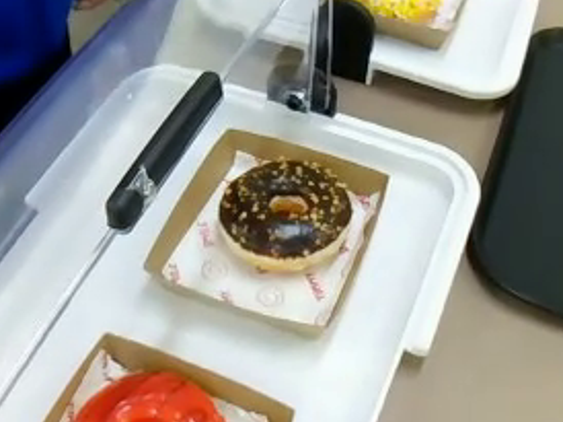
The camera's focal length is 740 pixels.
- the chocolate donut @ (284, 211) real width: 9 cm
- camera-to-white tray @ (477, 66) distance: 65 cm
